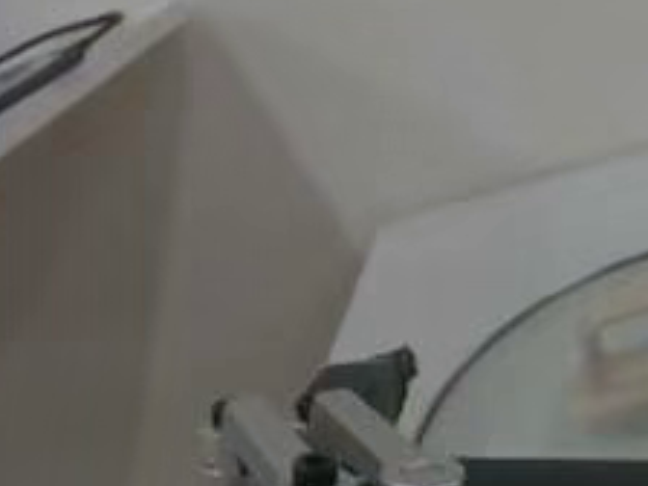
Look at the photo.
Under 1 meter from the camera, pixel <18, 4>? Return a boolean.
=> true
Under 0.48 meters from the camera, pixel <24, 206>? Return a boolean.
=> false
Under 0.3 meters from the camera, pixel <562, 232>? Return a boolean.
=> false
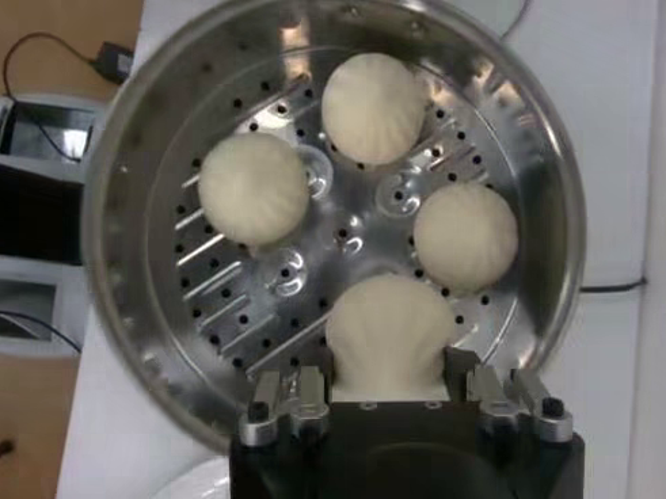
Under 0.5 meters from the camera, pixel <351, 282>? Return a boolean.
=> true
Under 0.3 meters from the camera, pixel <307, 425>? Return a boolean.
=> true
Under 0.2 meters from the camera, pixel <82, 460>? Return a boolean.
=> false
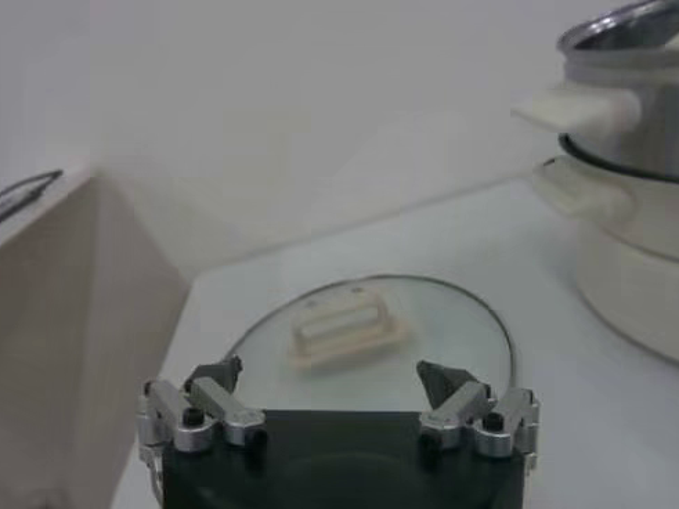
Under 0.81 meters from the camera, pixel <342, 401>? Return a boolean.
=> true
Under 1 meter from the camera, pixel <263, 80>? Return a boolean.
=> true
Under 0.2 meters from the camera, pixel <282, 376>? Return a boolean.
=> false
